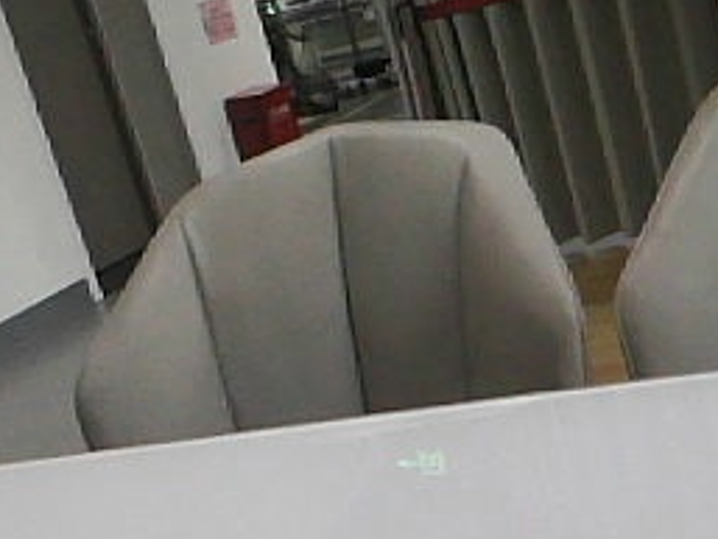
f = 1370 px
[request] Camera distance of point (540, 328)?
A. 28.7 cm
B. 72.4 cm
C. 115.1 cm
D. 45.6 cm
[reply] C. 115.1 cm
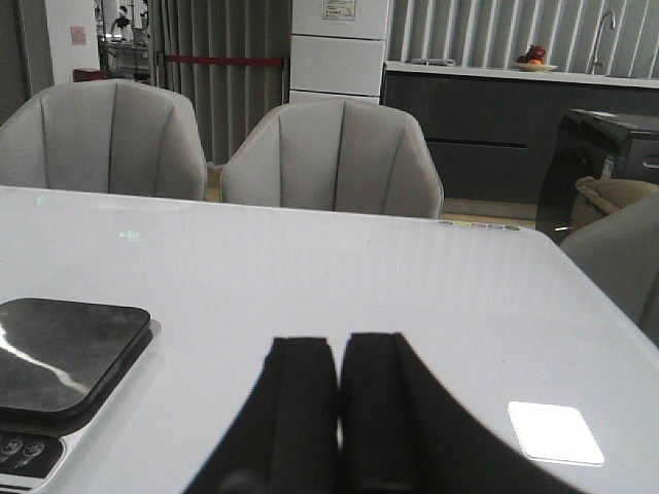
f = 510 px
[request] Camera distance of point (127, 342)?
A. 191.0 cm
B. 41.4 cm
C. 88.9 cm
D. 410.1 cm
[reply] B. 41.4 cm
